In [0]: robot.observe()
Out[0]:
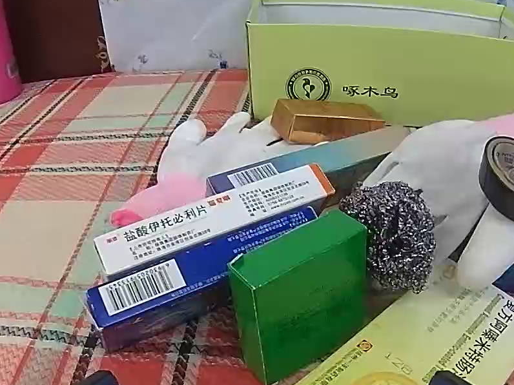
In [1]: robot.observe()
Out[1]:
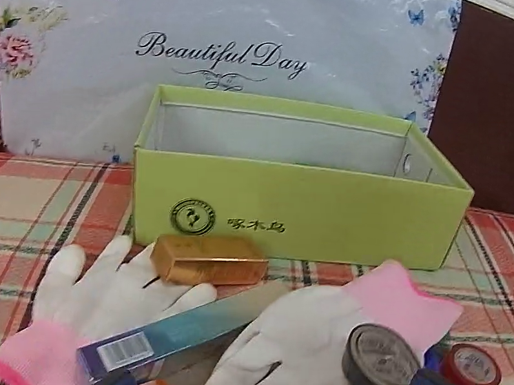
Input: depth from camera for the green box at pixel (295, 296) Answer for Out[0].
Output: 7.6 inches
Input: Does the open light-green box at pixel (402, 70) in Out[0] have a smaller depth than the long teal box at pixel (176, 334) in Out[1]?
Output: no
